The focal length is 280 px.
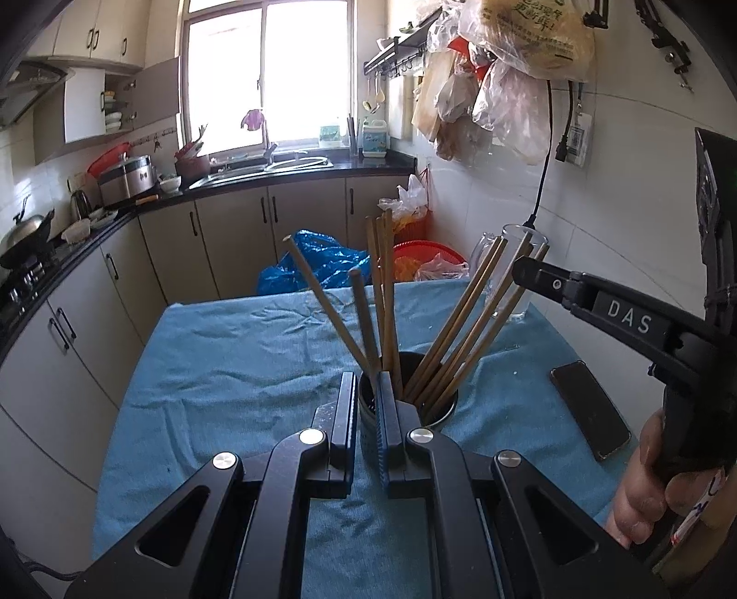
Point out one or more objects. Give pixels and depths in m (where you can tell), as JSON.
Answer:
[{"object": "chopstick holder", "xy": [442, 410]}, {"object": "blue cloth", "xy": [231, 360], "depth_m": 0.367}]

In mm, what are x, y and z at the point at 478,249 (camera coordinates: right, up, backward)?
(179, 91, -421)

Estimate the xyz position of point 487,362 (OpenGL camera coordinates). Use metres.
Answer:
(0.172, -0.079, -0.373)

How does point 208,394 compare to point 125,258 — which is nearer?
point 208,394

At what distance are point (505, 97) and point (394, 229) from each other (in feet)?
2.432

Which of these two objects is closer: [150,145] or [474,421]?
[474,421]

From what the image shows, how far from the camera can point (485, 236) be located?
0.410m

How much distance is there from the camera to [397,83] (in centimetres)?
113.7

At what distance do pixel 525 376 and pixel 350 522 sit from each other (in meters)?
0.298

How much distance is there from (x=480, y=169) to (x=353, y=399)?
2.912ft

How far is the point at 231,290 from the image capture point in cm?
142.1

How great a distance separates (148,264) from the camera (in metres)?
1.168

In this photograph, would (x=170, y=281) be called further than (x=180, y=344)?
Yes

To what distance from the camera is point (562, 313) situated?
541mm

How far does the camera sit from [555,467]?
234mm

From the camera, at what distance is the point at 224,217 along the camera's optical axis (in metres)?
1.191

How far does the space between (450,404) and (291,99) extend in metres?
1.922

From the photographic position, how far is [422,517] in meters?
0.210
